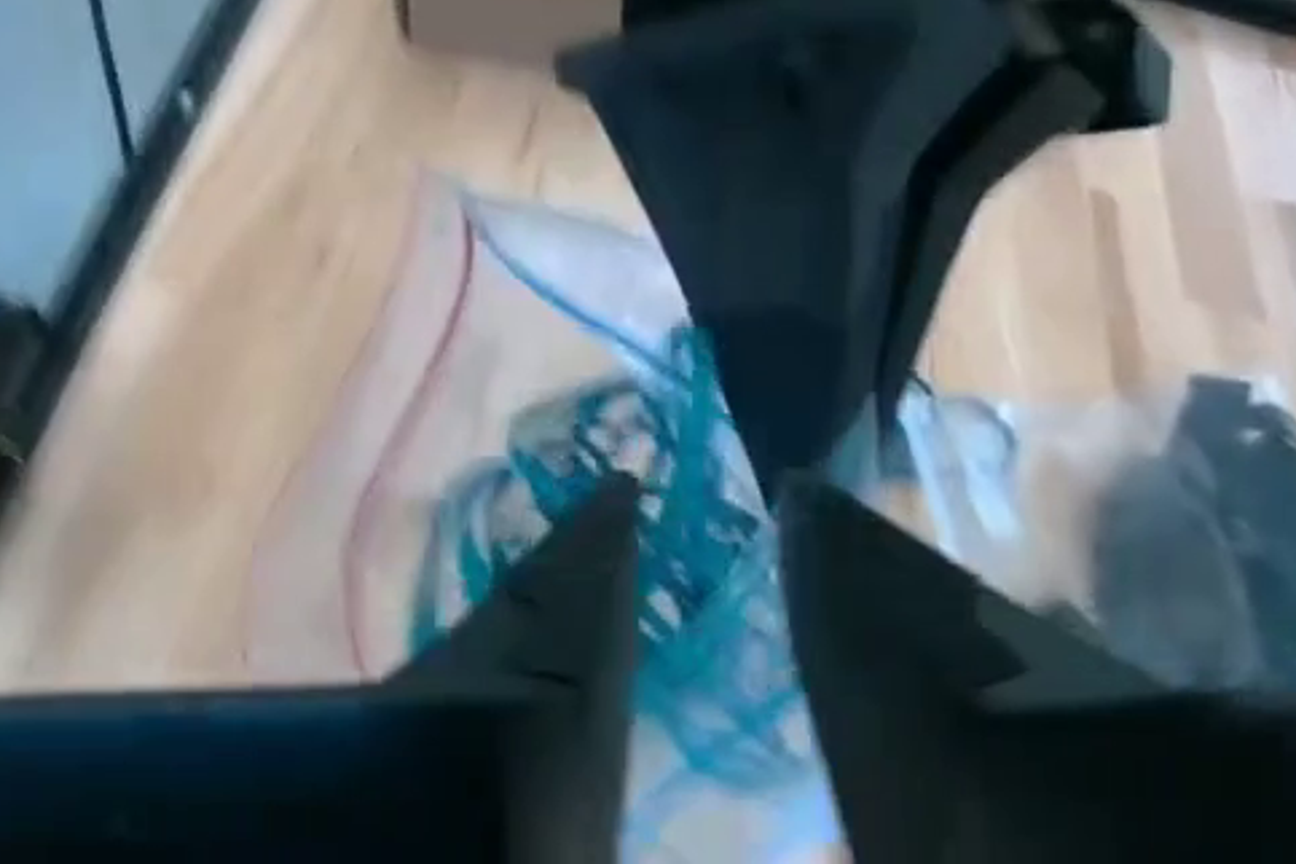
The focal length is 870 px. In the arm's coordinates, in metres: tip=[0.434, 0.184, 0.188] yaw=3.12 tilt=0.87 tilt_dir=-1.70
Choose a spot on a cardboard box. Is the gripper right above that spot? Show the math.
Cardboard box: at (492, 6)
Spot straight below the gripper: (589, 725)
Offset right in the image ≈ -0.054 m
Offset up in the image ≈ 0.283 m
Image right, in the arm's axes = (cos(yaw), sin(yaw)) = (cos(3.12), sin(3.12)) = (-1.000, 0.022)
Image up, in the arm's axes = (-sin(yaw), cos(yaw)) = (-0.022, -1.000)
Move = offset right × image right + offset up × image up = -0.054 × (-1.000, 0.022) + 0.283 × (-0.022, -1.000) = (0.048, -0.284) m
New position = tip + move = (0.434, 0.184) + (0.048, -0.284) = (0.482, -0.100) m
Distance to move = √(0.048² + (-0.284)²) = 0.288 m
Lined up (within 0.02 m)? 0.288 ≥ 0.02, so no
